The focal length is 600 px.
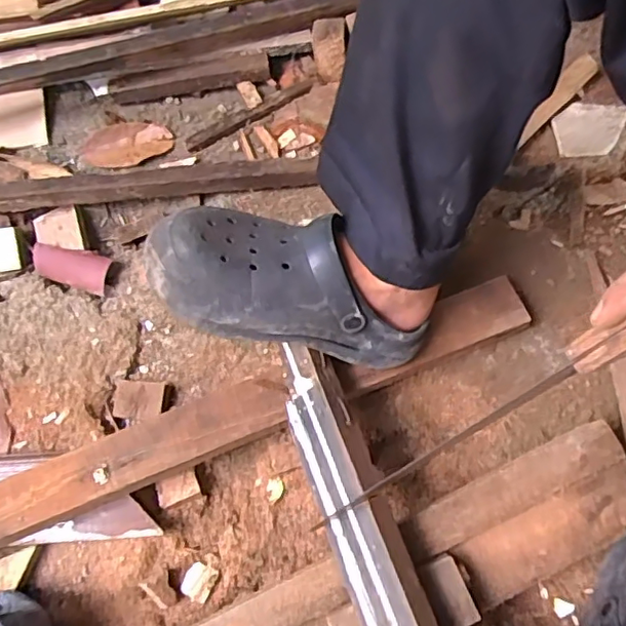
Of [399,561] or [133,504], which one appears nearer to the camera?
[399,561]

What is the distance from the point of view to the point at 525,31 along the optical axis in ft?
1.157

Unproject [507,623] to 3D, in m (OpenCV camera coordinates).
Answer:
(0.184, 0.294, 0.564)

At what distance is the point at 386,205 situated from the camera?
475 mm

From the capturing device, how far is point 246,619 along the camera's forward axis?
0.520 m

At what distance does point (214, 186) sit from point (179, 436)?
0.295 m

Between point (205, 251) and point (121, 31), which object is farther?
point (121, 31)

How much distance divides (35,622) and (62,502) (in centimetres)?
9.9

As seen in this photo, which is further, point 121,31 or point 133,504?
point 121,31

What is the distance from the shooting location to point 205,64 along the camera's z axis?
0.751m

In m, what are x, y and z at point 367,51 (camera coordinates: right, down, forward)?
(0.040, -0.192, 0.438)

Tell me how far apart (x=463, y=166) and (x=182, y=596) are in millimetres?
484

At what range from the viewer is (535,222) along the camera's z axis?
27.81 inches

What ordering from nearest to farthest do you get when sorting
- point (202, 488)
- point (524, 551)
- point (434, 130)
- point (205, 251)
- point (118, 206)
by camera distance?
point (434, 130) → point (205, 251) → point (524, 551) → point (202, 488) → point (118, 206)

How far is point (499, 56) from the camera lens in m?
0.365

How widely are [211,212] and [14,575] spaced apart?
402 mm

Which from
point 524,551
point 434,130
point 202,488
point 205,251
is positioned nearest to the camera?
point 434,130

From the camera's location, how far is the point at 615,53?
0.369 meters

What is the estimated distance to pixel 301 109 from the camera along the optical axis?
0.747 meters

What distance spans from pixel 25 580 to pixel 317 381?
1.154 feet

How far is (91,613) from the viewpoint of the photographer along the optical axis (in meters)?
0.578

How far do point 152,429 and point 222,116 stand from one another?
0.405 meters

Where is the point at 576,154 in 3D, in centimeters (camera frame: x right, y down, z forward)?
(31.9, -19.2, 72.2)
